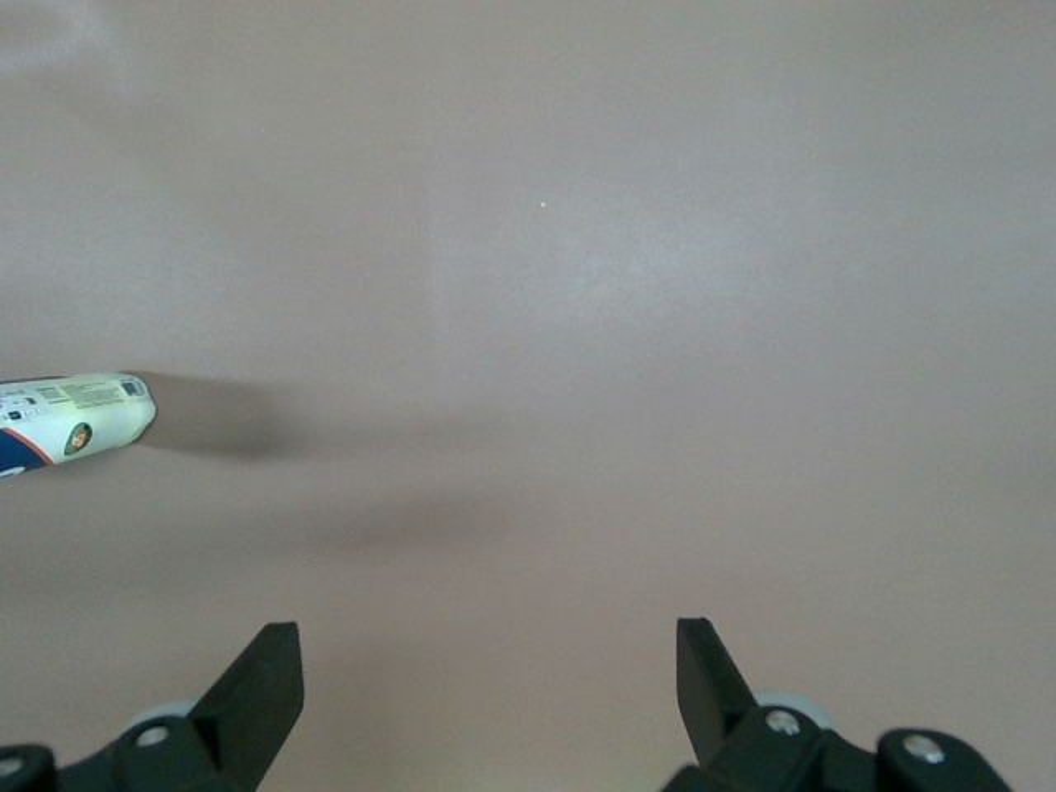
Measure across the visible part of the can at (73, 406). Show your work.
True size ≈ 6.9 cm
Edge pixels: (71, 377), (79, 457)
Size in pixels = sqrt((79 - 71)^2 + (457 - 377)^2) = 80 px
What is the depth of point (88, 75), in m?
0.600
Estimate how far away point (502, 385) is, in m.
0.635
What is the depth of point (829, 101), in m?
0.610
